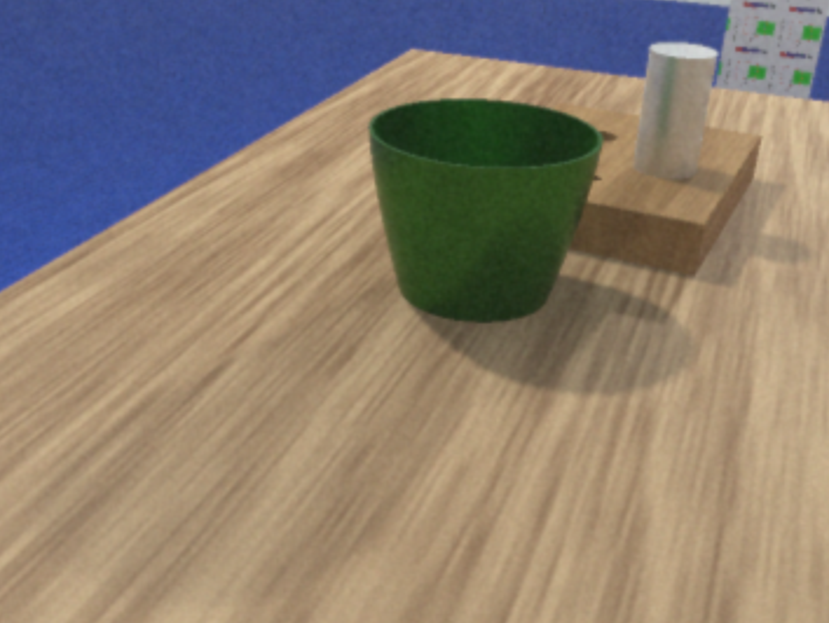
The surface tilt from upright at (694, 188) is 88 deg.
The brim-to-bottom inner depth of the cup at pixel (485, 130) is 4.9 cm.
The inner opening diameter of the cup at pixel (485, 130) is 6.7 cm.
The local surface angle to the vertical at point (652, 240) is 0 deg.
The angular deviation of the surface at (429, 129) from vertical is 8 deg.
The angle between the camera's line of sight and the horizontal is 27 deg.
